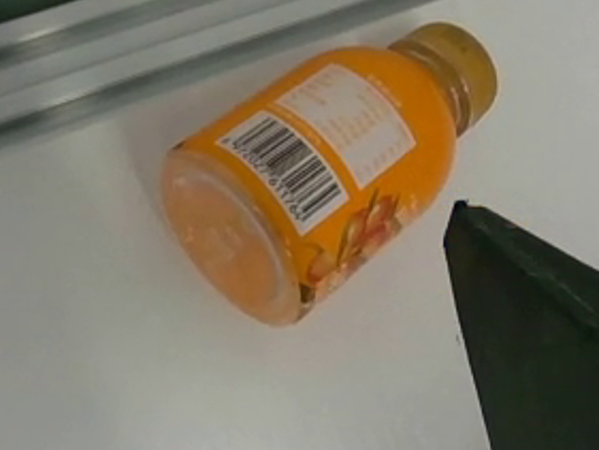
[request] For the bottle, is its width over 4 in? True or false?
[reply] False
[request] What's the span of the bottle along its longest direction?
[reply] 4.8 in
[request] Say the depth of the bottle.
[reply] 8.9 in
